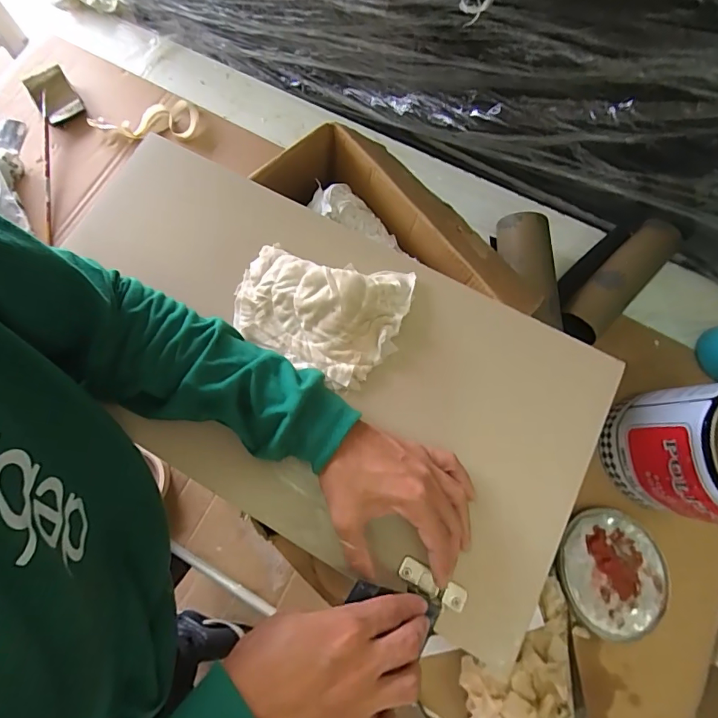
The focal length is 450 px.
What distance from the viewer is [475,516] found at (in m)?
0.440

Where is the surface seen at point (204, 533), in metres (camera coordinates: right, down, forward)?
(-0.220, 0.242, 0.641)

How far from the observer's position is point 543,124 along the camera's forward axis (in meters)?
0.617

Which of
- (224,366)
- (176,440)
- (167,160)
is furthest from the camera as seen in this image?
(167,160)

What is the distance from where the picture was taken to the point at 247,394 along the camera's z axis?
0.385 metres

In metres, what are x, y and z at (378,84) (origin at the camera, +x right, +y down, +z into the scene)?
(0.033, -0.471, 0.723)

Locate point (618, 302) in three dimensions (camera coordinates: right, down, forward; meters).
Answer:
(0.375, -0.086, 0.673)

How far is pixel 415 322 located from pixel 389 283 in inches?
1.95

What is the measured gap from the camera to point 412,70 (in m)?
0.633

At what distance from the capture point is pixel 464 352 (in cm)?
45.6

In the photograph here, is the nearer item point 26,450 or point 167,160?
point 26,450

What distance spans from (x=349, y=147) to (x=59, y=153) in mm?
568

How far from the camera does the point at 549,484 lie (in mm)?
435

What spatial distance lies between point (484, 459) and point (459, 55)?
0.513 m

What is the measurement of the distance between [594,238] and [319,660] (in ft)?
2.350

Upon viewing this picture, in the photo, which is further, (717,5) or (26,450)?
(717,5)

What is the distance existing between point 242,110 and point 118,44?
1.001 feet

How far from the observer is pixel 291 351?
1.493 feet

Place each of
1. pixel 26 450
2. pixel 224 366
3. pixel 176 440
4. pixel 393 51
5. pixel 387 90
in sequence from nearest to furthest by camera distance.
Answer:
pixel 26 450 < pixel 224 366 < pixel 176 440 < pixel 393 51 < pixel 387 90

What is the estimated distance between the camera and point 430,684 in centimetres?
63.5

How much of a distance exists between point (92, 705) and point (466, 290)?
1.706ft

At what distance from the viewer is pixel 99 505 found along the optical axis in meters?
0.421

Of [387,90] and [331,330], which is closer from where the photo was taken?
[331,330]
